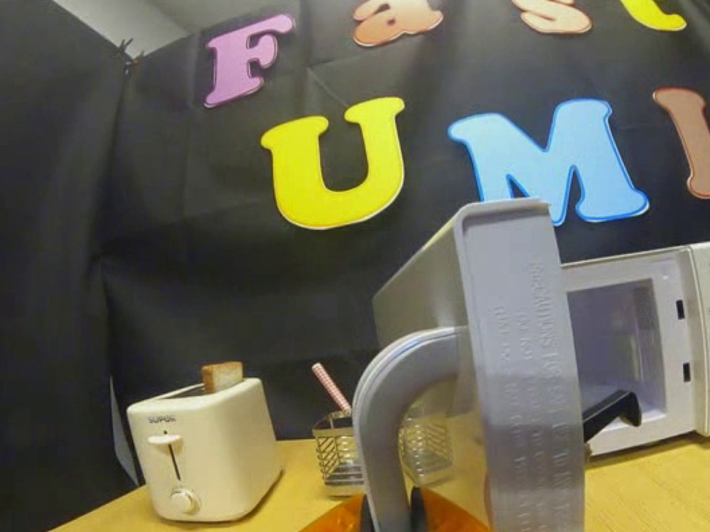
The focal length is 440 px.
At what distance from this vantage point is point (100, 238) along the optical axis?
95.1cm

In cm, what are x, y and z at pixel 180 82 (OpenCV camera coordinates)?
(-48.2, -59.2, 105.1)

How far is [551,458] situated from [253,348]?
787 millimetres

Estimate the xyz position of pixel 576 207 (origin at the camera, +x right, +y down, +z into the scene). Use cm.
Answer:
(39.2, -13.2, 71.7)

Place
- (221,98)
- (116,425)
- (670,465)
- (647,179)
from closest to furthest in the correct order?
(670,465), (647,179), (116,425), (221,98)

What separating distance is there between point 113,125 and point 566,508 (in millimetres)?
1340

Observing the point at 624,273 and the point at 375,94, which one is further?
the point at 375,94

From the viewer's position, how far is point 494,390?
0.104 m

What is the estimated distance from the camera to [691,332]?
0.361 meters

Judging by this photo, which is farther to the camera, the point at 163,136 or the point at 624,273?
the point at 163,136

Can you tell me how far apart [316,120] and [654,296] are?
758mm

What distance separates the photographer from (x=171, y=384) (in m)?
0.858

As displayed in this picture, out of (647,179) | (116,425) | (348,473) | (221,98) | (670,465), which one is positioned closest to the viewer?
(670,465)

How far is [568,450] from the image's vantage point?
0.327 feet

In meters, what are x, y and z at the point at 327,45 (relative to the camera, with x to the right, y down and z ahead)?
(-0.079, -0.633, 0.964)

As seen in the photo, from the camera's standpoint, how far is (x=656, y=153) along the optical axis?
2.271 feet

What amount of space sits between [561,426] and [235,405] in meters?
0.434

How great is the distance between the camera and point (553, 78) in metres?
0.779

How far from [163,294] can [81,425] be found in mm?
369

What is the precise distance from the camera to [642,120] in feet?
2.330

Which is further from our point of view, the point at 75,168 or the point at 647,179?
the point at 75,168

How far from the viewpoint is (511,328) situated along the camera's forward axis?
0.351ft

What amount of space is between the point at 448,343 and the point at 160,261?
922 mm
